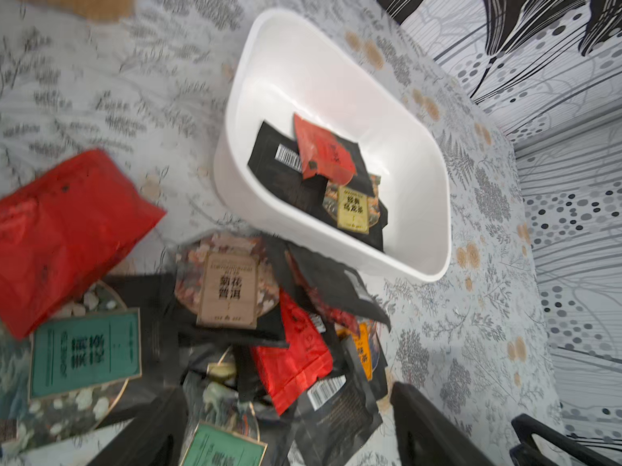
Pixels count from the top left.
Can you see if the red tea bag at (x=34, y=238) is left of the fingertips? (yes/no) yes
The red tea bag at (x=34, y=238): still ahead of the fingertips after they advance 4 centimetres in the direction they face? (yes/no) yes
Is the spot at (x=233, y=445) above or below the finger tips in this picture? below
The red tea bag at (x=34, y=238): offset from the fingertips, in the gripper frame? 12.5 centimetres to the left, 2.8 centimetres up, 6.1 centimetres forward
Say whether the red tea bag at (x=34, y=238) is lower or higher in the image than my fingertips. higher
